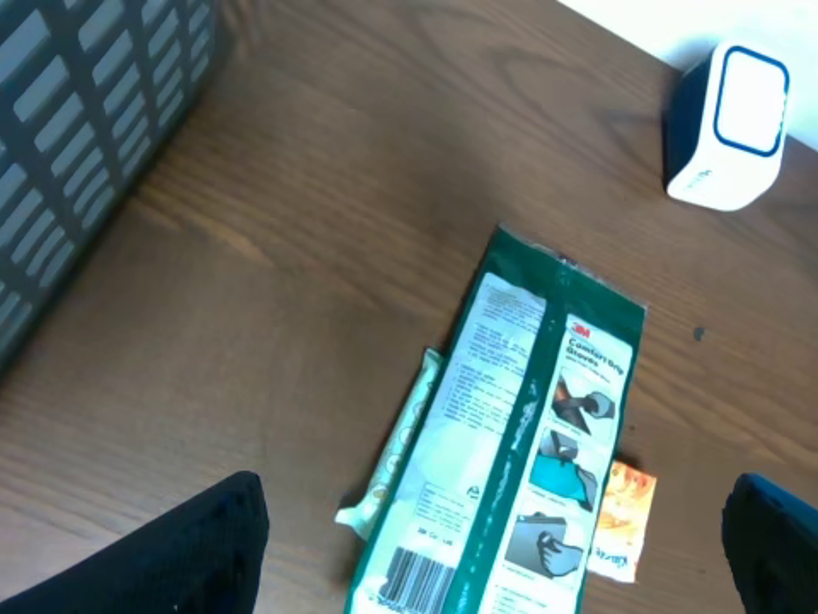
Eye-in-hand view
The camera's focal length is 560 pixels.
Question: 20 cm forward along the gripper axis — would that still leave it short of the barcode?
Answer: no

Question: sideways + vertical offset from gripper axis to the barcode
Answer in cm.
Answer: left 4.1 cm, then down 19.8 cm

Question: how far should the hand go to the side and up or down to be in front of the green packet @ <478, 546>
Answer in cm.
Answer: left 0.8 cm, then down 19.6 cm

